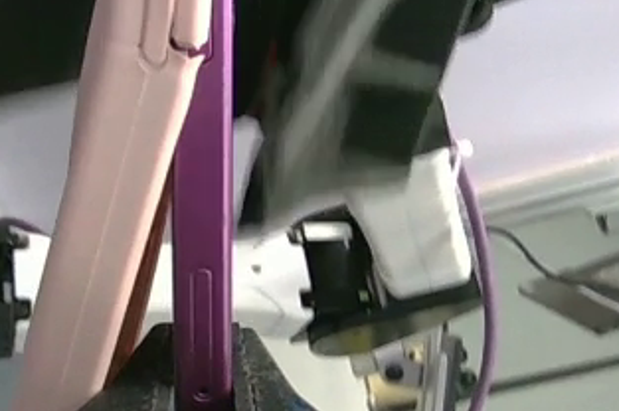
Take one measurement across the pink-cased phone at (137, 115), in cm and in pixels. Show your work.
True size ≈ 1.3 cm
Endpoints: (78, 105), (181, 123)
Size in pixels = sqrt((181 - 78)^2 + (123 - 105)^2) = 105 px
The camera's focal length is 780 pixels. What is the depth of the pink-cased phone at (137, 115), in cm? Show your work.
Depth = focal length * true size / size in pixels = 780 * 1.3 / 105 = 9.7 cm
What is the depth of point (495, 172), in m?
0.785
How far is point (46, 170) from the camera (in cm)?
78.7
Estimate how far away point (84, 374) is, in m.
0.102
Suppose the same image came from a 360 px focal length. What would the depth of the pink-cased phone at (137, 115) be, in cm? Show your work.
Depth = focal length * true size / size in pixels = 360 * 1.3 / 105 = 4.5 cm
